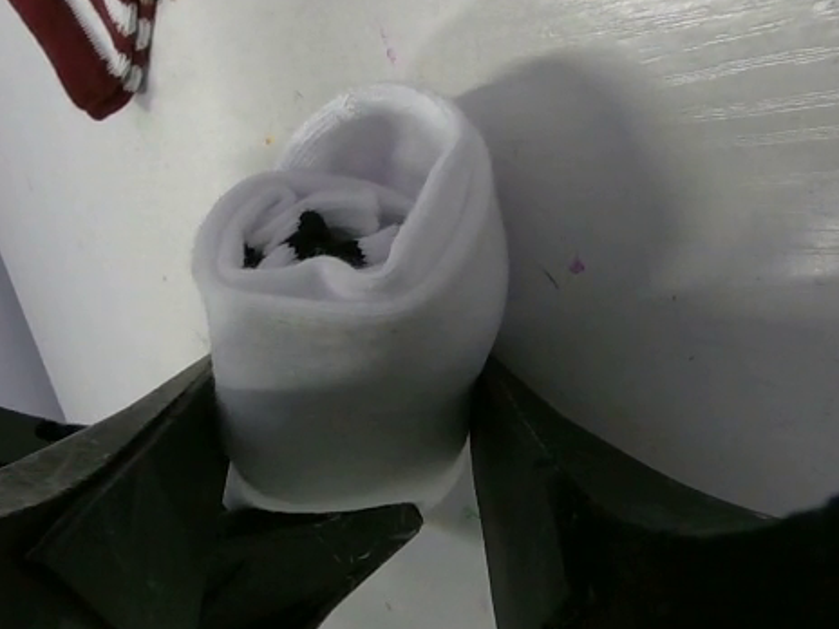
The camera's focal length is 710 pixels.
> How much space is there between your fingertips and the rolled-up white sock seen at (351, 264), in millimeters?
46 millimeters
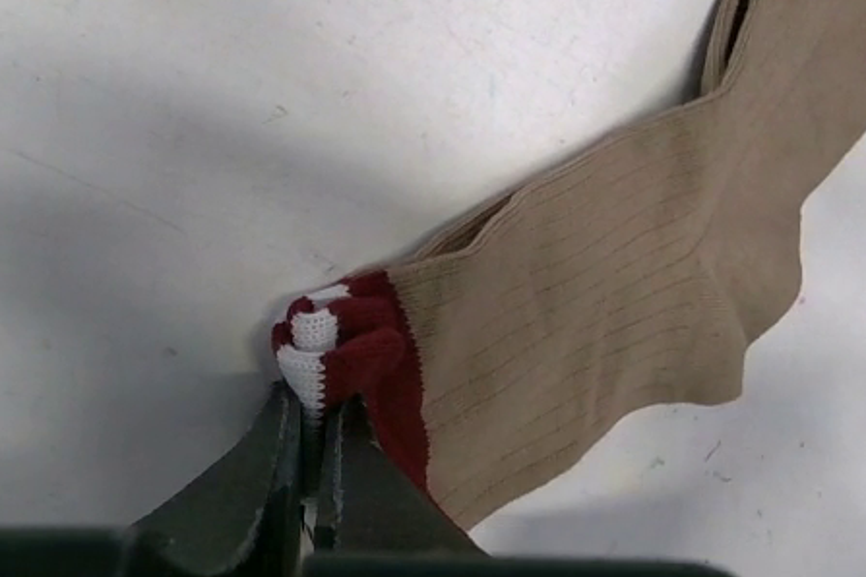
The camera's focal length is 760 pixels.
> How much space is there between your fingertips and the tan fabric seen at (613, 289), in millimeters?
88 millimeters
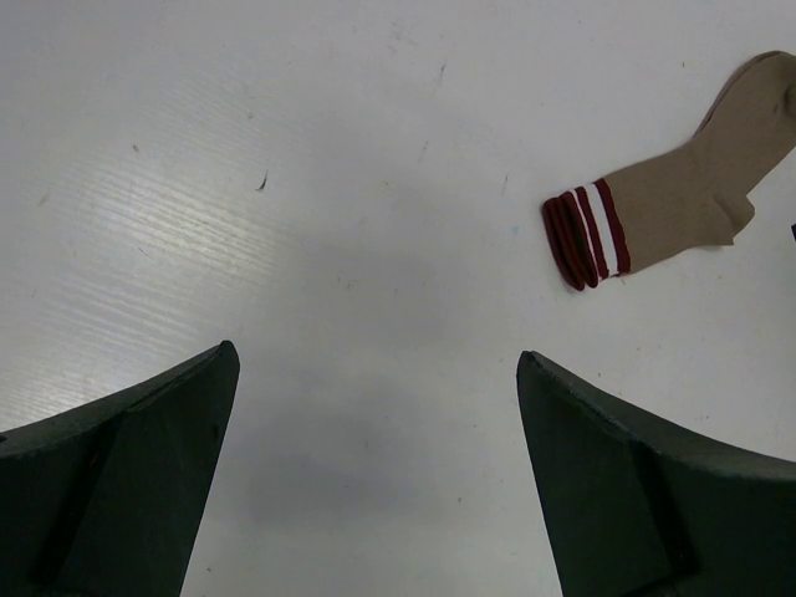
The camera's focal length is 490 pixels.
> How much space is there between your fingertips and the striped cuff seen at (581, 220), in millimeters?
251 millimeters
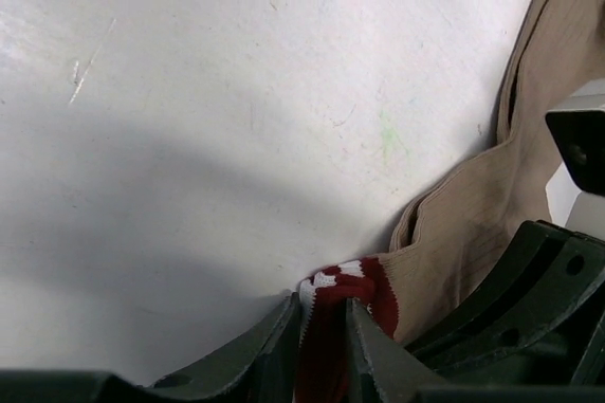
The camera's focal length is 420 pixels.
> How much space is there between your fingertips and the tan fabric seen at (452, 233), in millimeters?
84 millimeters
